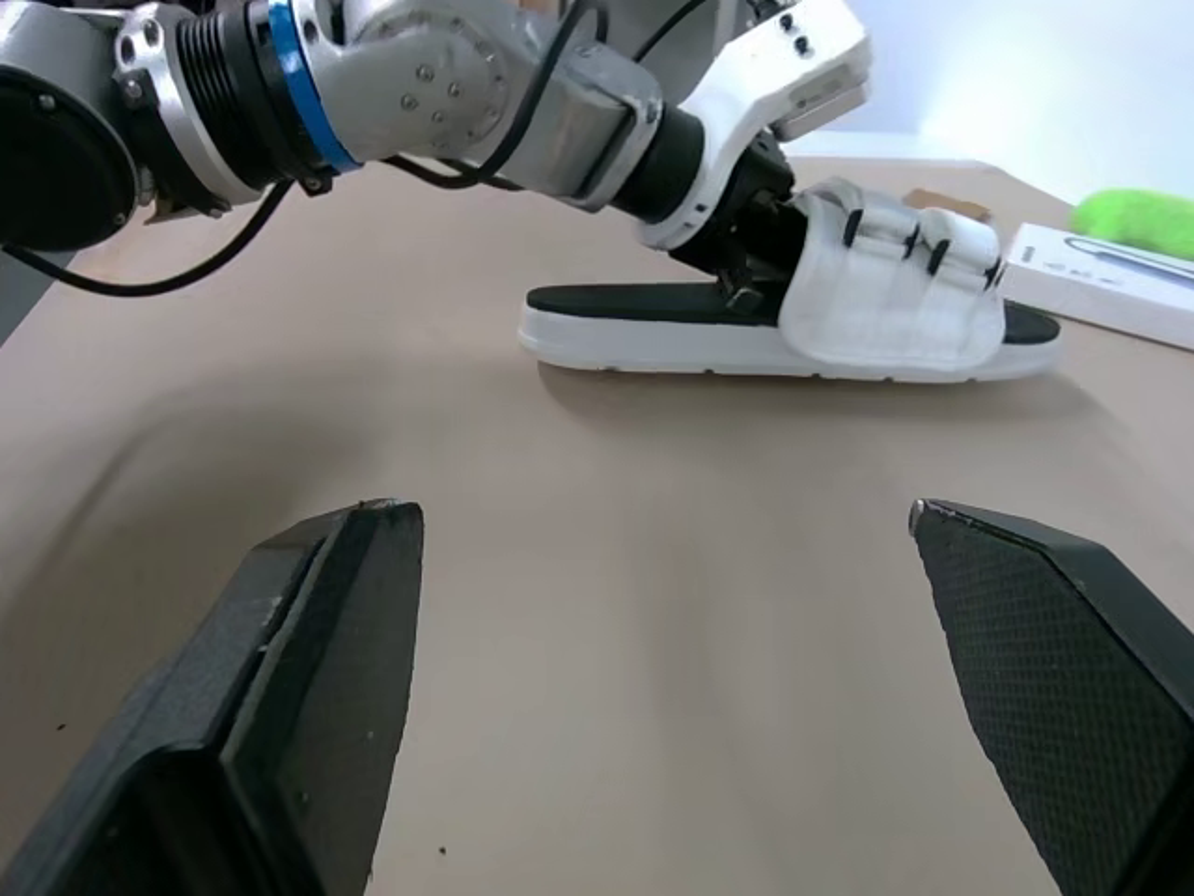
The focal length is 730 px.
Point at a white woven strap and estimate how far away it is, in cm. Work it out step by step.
Pixel: (888, 290)
Endpoints: (885, 367), (908, 210)
Apparent size = √((908 - 885)² + (367 - 210)²) = 159 px
Actual size ≈ 6.8 cm
Depth = focal length × actual size / apparent size = 730 × 6.8 / 159 = 31.2 cm
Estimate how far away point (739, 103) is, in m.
0.284
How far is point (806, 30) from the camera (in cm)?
27.2
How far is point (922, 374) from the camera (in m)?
0.336
